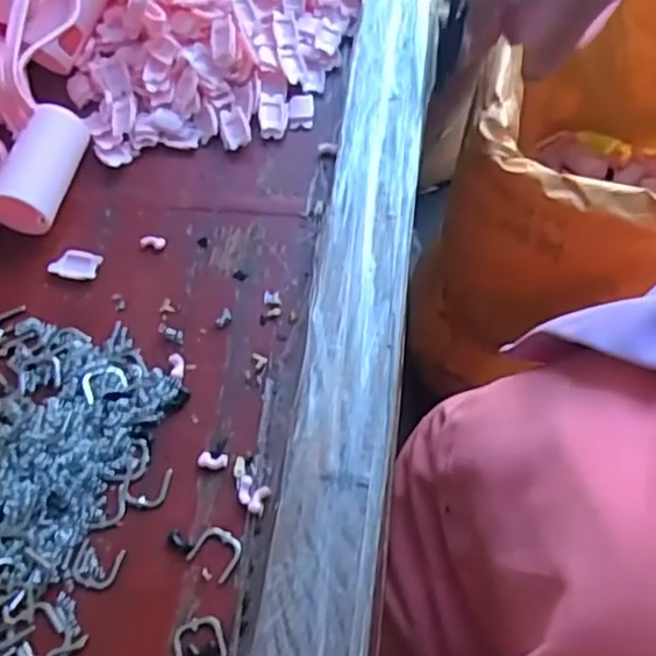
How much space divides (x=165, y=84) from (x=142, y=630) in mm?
276

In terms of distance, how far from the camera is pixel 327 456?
27.5 cm

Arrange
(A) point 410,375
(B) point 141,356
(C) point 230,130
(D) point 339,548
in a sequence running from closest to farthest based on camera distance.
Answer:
(D) point 339,548, (B) point 141,356, (C) point 230,130, (A) point 410,375

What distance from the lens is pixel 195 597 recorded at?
10.55 inches

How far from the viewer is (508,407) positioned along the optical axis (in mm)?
349

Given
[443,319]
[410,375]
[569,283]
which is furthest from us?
[410,375]

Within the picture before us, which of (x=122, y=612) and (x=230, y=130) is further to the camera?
(x=230, y=130)

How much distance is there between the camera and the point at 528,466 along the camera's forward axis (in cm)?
31.0

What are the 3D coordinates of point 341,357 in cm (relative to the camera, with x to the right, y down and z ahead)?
(0.6, 1.3, 29.7)

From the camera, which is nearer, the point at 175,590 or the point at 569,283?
the point at 175,590

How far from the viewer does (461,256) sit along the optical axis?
0.781 m

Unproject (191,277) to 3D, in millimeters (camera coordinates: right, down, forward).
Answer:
(-67, -25, 340)

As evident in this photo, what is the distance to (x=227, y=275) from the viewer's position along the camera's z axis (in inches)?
13.41

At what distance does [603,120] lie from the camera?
3.068 feet

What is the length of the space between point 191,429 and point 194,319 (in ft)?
0.182

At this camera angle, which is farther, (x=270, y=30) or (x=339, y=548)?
(x=270, y=30)

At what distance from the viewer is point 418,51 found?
384 millimetres

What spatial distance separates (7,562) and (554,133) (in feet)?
2.918

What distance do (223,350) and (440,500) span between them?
5.77 inches

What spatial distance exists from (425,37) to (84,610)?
13.10 inches

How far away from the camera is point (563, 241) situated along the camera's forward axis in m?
0.633

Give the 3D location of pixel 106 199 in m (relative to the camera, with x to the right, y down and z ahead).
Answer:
(-0.117, -0.068, 0.365)

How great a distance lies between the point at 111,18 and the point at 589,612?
39.1 cm
